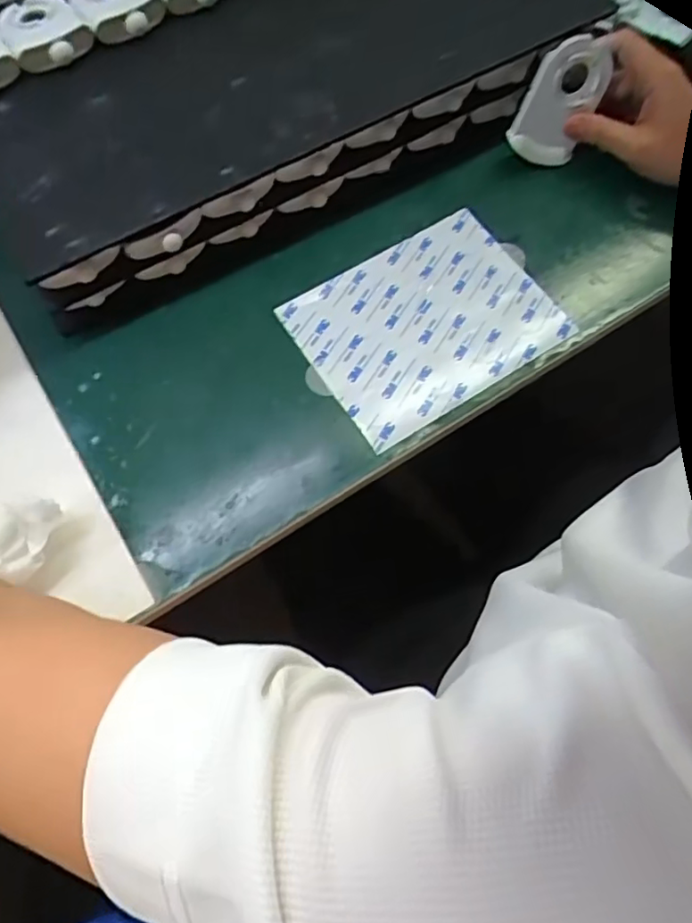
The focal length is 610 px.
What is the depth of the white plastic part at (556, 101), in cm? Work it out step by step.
Opposite edges: (594, 37), (530, 163)
Real size: about 10.8 cm
Size in the image = sqrt((594 - 530)^2 + (163 - 37)^2) = 141 px
Depth = focal length * real size / size in the image = 610 * 10.8 / 141 = 46.7 cm
